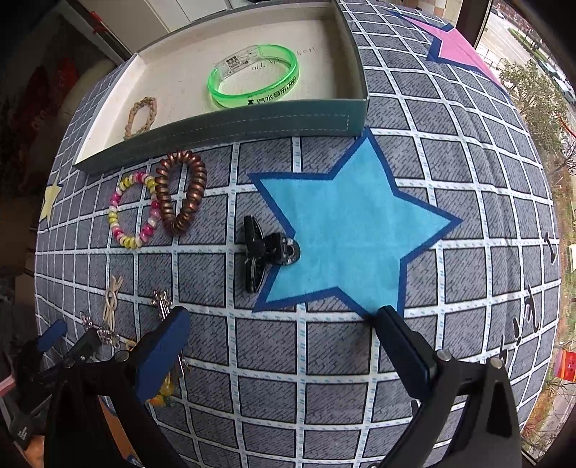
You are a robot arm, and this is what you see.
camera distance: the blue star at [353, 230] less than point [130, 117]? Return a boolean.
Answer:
true
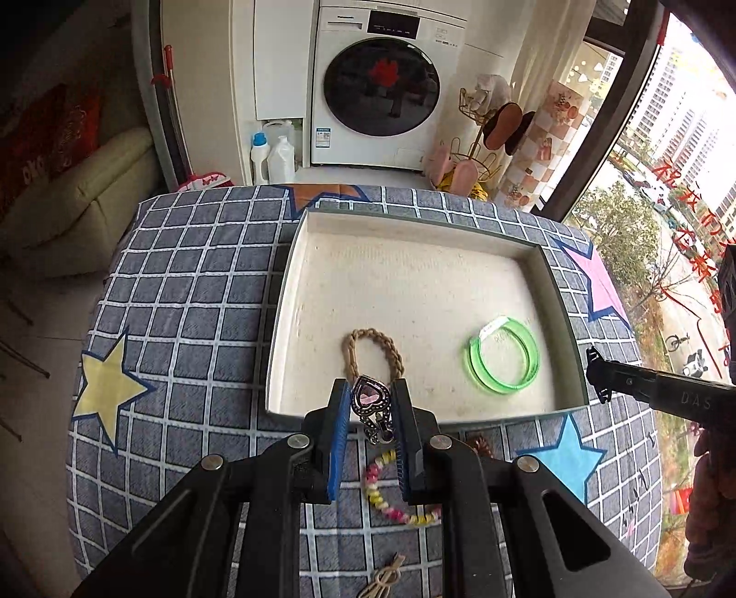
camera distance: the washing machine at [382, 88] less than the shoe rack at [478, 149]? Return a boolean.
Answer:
true
